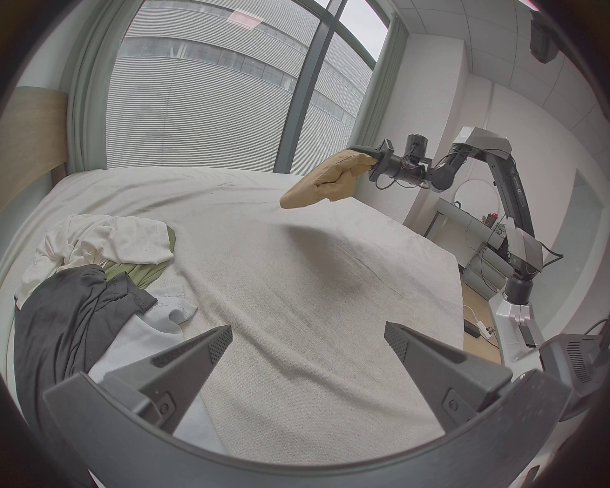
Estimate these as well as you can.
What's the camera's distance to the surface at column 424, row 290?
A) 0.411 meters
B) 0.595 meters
A
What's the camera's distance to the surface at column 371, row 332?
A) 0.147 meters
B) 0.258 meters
B
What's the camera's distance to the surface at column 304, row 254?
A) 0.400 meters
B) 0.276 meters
A
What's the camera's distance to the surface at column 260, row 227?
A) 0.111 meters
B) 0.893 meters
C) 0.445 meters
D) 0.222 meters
C
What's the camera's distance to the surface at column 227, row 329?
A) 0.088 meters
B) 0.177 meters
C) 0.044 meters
A
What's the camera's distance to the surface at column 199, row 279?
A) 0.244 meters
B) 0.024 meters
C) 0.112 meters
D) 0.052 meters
A
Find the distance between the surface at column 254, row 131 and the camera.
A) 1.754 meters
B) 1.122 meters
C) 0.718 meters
B
